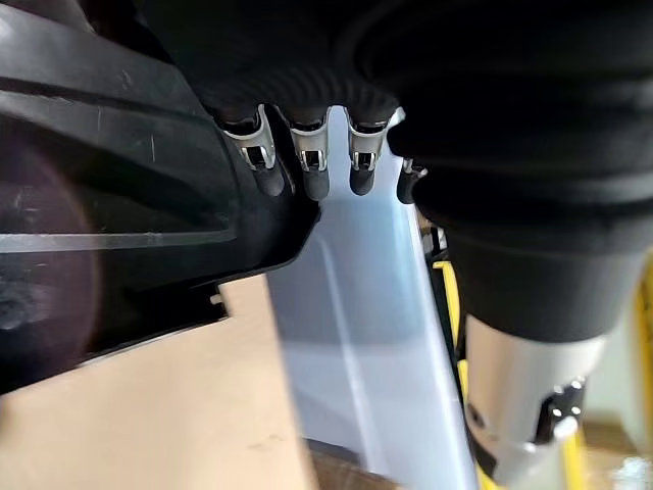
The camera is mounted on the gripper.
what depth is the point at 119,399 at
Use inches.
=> 4.0 in or so.
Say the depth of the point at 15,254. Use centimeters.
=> The depth is 9.3 cm.
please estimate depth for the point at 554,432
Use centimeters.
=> About 6.5 cm from the camera.
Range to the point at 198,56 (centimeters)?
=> 6.7 cm from the camera.
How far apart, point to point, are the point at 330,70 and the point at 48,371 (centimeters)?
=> They're about 11.1 cm apart.
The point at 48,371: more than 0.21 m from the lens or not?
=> no
